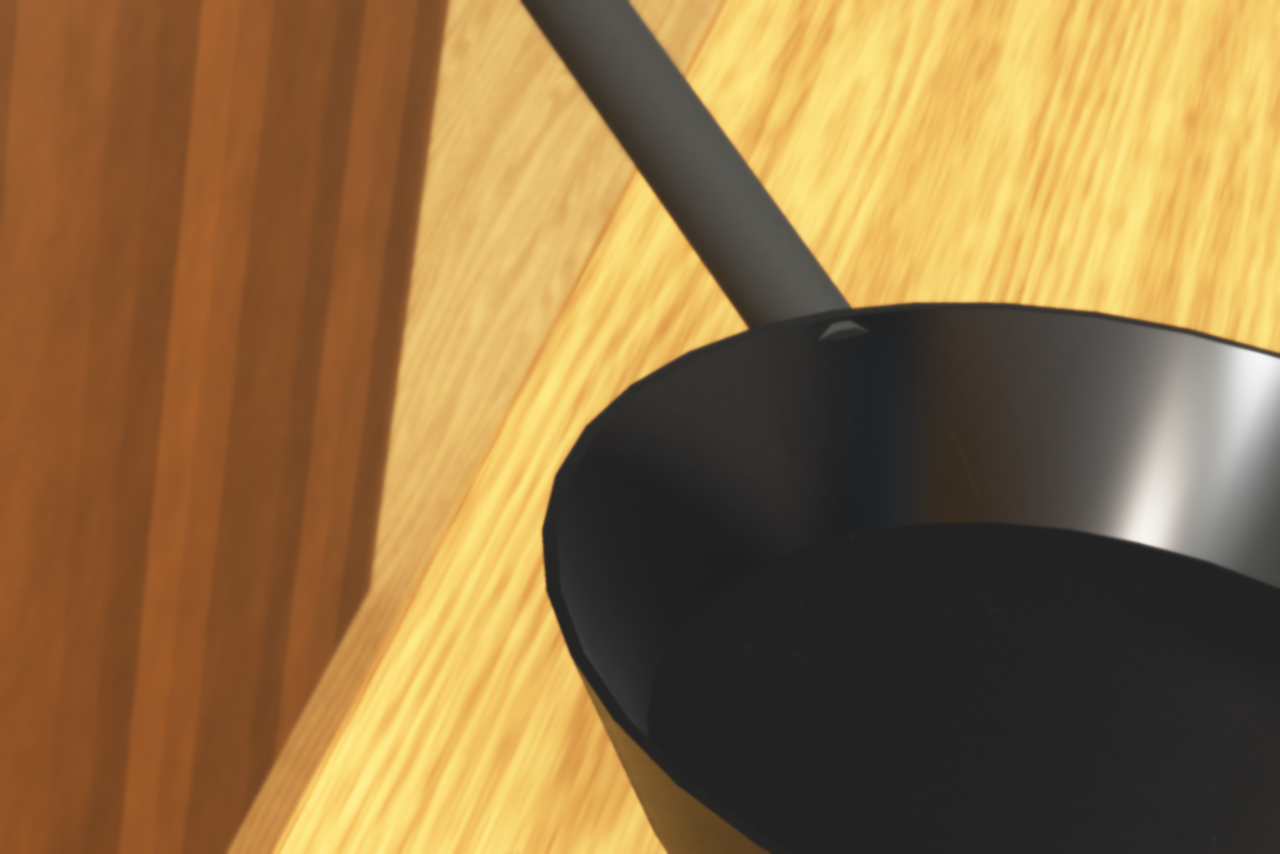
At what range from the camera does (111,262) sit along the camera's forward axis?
63.94 inches

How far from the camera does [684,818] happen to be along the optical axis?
71.2 centimetres

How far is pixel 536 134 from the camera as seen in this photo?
2.955m

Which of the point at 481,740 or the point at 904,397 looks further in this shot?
the point at 904,397

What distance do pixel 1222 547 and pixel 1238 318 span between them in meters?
0.122

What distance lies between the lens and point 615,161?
2937 mm

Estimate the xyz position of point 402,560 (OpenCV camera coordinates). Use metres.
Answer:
(-0.148, 0.083, 2.440)

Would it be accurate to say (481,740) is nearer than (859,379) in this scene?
Yes

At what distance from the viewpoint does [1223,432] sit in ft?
2.849

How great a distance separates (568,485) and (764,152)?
0.253 meters

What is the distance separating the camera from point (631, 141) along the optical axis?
902 mm

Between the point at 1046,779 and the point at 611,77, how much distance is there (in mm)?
214

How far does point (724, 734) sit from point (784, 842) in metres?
0.035

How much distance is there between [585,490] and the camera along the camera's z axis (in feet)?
2.583

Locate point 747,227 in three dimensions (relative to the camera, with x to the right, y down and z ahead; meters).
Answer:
(0.024, -0.045, 0.873)

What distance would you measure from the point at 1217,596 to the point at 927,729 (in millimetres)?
93

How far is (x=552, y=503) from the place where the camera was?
0.773m

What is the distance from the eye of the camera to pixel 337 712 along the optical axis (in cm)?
229.5

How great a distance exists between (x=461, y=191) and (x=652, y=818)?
2.134m

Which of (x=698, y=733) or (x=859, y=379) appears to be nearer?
(x=698, y=733)

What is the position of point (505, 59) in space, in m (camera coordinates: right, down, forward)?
(-0.105, -0.288, 3.056)
